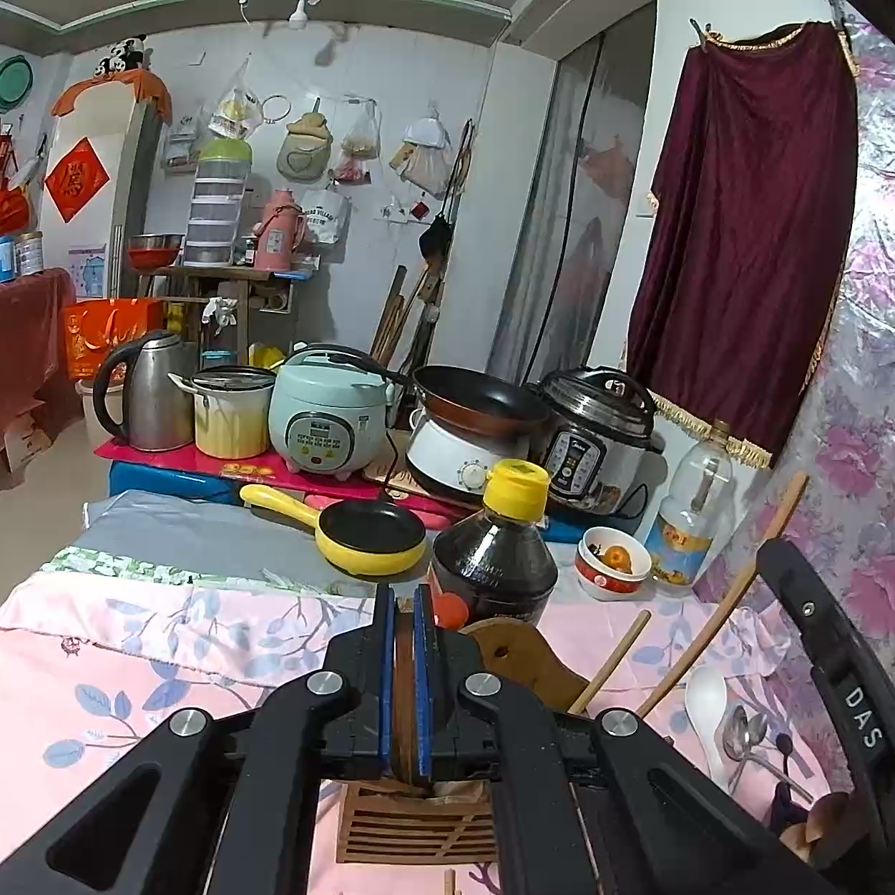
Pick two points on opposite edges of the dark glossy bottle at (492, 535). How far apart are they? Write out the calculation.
Actual size ≈ 7.9 cm
Edges: (490, 470), (496, 617)
Size in the image = √((496 - 490)² + (617 - 470)²) = 147 px
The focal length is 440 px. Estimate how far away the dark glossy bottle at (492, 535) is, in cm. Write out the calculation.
Distance from the camera = focal length × actual size / size in the image = 440 × 7.9 / 147 = 23.6 cm
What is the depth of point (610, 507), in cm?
80.4
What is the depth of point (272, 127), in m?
1.533
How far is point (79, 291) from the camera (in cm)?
153.9
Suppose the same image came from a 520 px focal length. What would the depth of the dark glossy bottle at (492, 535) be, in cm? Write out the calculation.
Distance from the camera = focal length × actual size / size in the image = 520 × 7.9 / 147 = 27.9 cm
